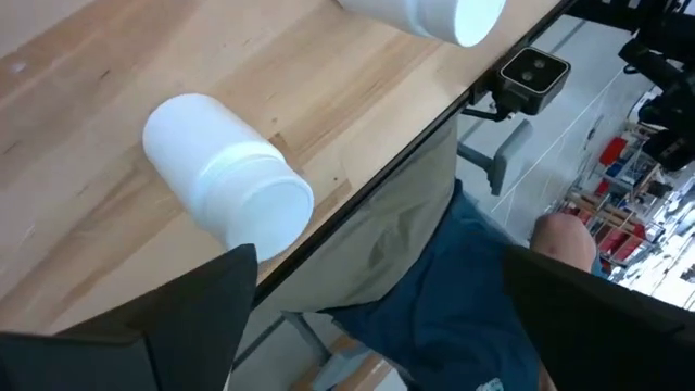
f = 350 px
### Taking the point at (22, 234) as the reference, how far behind it is the point at (341, 72) in depth?
66 millimetres.

### Taking the tabletop at pixel (99, 76) as the reference, how far behind it is the point at (604, 215) in depth?
3392 millimetres.

### Taking the point at (268, 198) as the reference, how far behind it is the point at (425, 133) in depth?
188 millimetres.

